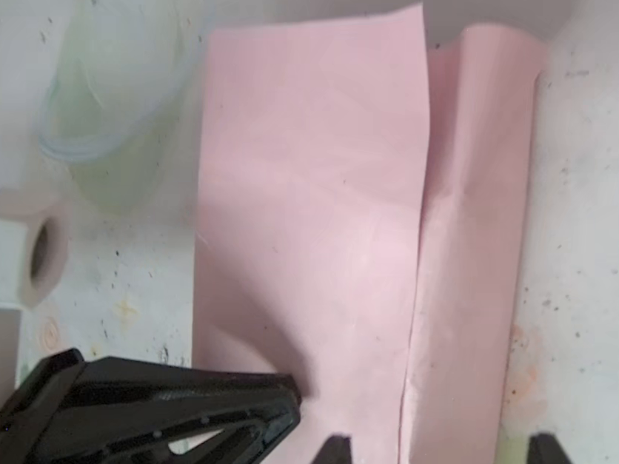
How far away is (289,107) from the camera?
21.0 centimetres

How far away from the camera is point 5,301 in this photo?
0.605 feet

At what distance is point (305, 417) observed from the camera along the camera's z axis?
0.726 feet

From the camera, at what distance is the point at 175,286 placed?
16.51 inches

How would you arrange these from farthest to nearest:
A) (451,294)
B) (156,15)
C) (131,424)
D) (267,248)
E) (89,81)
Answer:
(89,81)
(156,15)
(267,248)
(131,424)
(451,294)

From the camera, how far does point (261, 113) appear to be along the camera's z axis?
22.1 cm

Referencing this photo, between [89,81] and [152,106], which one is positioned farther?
[89,81]

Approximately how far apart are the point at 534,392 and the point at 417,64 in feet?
0.501

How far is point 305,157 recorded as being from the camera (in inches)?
8.06

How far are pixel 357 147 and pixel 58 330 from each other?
0.455 meters

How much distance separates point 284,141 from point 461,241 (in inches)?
3.32

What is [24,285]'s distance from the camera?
0.186 m

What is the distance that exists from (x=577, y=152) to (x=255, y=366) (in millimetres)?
168

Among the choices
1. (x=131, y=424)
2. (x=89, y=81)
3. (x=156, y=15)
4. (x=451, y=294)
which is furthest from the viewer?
(x=89, y=81)

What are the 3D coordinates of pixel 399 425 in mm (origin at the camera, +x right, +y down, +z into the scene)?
(33, 64, 181)

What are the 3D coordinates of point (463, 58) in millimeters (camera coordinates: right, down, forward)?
(57, -60, 173)

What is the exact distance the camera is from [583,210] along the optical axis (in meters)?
0.197

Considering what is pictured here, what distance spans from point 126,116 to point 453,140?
34.7 centimetres

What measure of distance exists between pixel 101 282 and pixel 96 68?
0.172 meters

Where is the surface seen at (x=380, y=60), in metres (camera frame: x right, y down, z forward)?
(0.026, -0.059, 0.179)

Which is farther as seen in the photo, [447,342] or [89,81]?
[89,81]

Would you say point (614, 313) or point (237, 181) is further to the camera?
point (237, 181)

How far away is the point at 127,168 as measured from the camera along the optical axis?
454 mm
